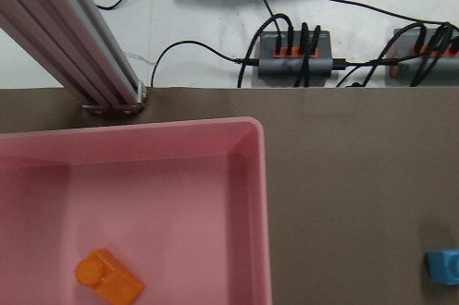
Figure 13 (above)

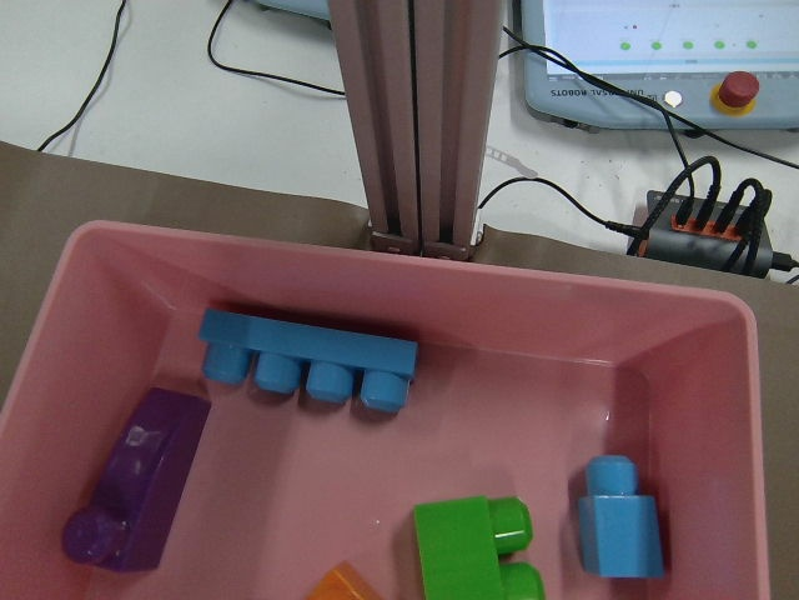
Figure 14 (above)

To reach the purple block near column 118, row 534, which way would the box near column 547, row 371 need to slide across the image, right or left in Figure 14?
left

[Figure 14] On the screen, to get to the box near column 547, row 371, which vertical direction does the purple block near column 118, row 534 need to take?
up

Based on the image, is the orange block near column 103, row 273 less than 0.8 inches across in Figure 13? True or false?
false

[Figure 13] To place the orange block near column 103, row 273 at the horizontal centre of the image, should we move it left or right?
right

